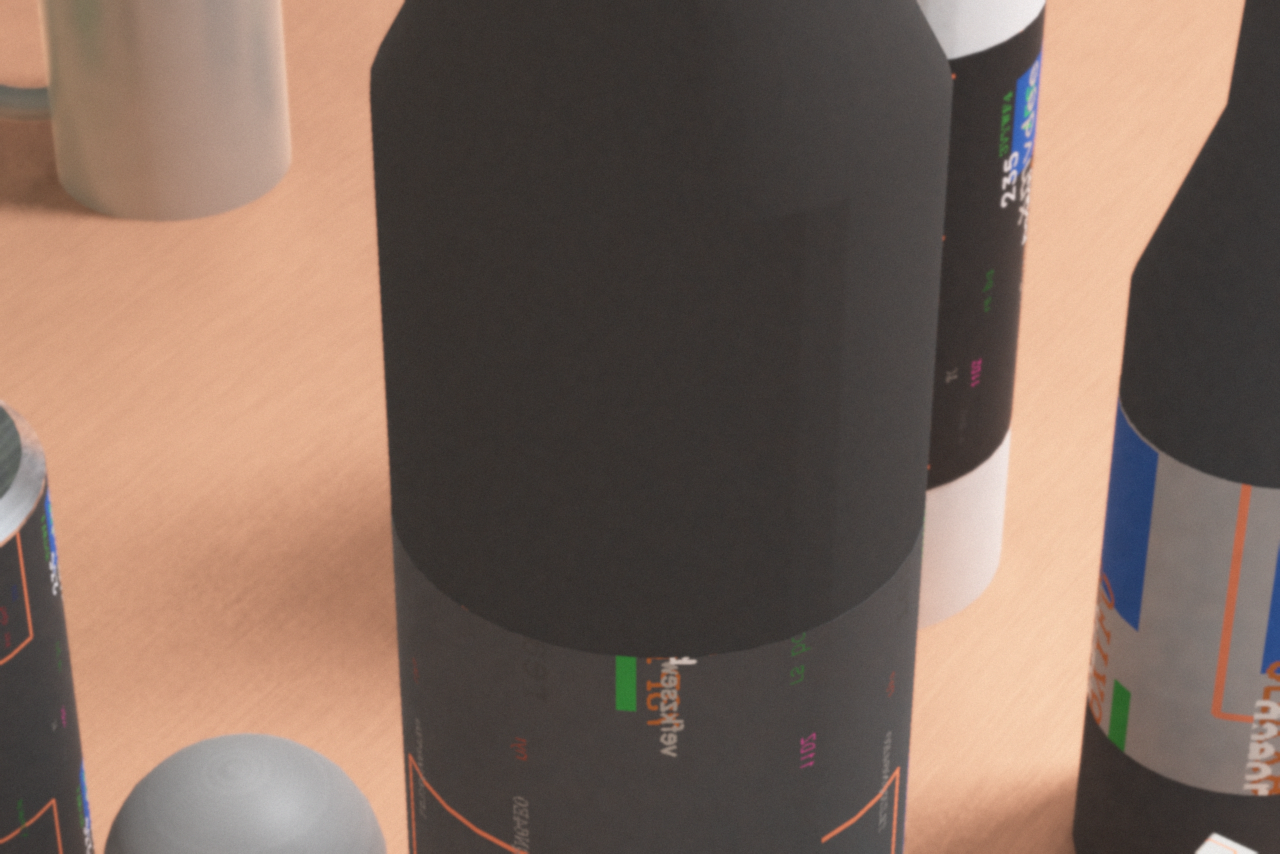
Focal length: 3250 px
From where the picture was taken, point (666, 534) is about 49 cm away.
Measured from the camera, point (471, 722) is 52 cm away.
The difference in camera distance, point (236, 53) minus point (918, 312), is 39 cm.
